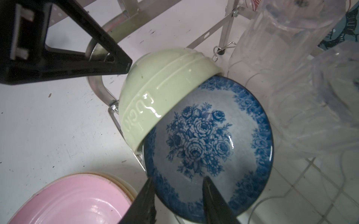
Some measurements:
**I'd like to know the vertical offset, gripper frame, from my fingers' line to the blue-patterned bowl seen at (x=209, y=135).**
1 millimeter up.

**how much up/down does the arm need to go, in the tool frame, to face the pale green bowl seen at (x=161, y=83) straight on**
63 millimeters up.

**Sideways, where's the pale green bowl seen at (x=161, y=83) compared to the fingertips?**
11 millimeters to the left.

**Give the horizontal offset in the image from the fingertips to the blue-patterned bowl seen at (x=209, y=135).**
36 millimeters to the right.

